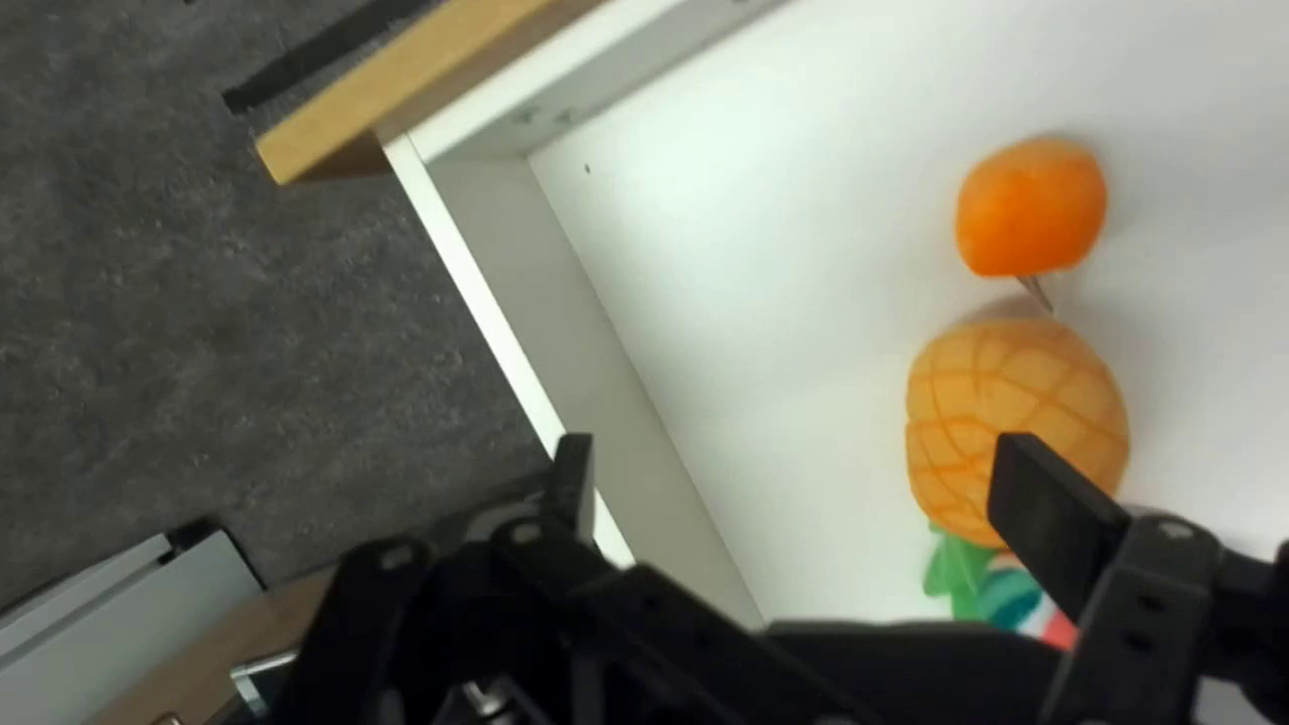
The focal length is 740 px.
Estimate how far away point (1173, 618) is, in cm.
8.8
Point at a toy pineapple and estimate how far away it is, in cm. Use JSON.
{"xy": [991, 393], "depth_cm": 28.4}
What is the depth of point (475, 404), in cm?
131.7
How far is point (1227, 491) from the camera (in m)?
0.323
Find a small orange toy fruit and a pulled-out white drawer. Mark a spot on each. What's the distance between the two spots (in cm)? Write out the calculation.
Small orange toy fruit: at (1031, 206), depth ≈ 27.4 cm
Pulled-out white drawer: at (483, 291), depth ≈ 29.9 cm
Gap in the image plane ≈ 21.1 cm
Depth gap = 29.9 − 27.4 = 2.5 cm
Distance = √(gap in the image plane² + depth gap²) = √(21.1² + 2.5²) = 21.2 cm
